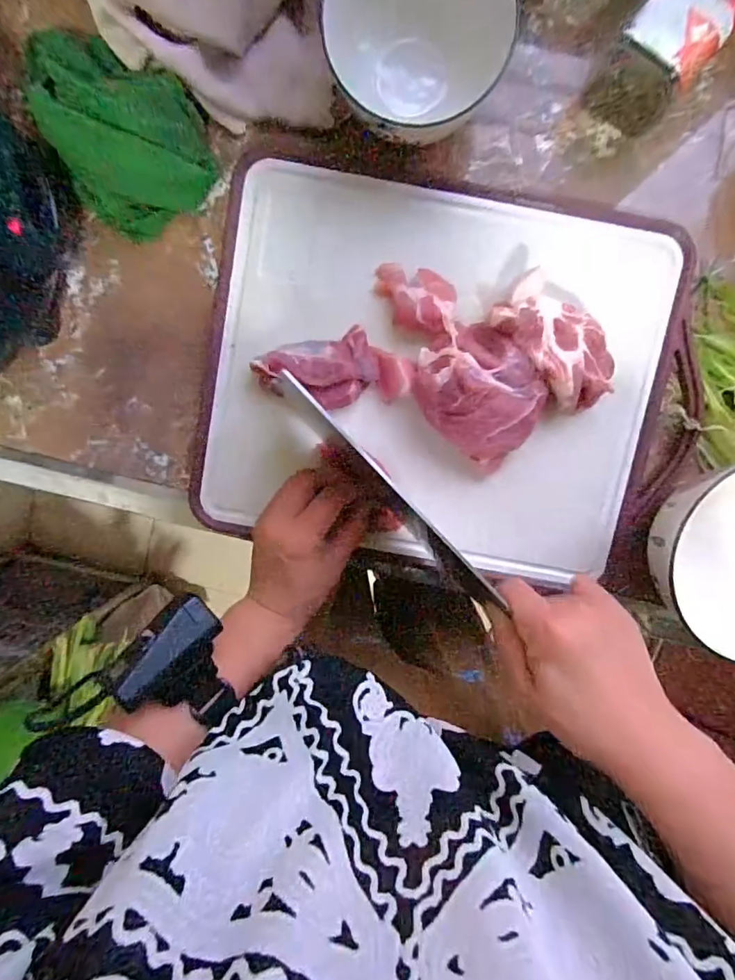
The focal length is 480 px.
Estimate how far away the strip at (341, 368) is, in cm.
37.3
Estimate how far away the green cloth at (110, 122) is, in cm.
35.5
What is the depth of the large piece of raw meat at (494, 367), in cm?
36.6
